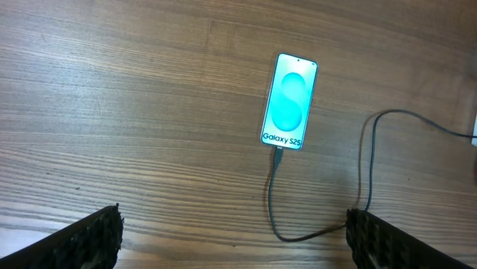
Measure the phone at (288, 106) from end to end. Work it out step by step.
Physical size ≈ 14.4 cm
Opposite edges: (280, 145), (298, 58)
Size in the image = √((298 − 280)² + (145 − 58)²) = 89 px
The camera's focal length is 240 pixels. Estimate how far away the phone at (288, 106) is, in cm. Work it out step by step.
Distance from the camera = focal length × physical size ÷ size in the image = 240 × 14.4 ÷ 89 = 38.8 cm
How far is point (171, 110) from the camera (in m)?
0.36
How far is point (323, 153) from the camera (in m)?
0.41
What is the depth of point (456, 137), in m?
0.46
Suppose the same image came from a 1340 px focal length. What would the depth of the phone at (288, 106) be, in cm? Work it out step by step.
Distance from the camera = focal length × physical size ÷ size in the image = 1340 × 14.4 ÷ 89 = 216.8 cm
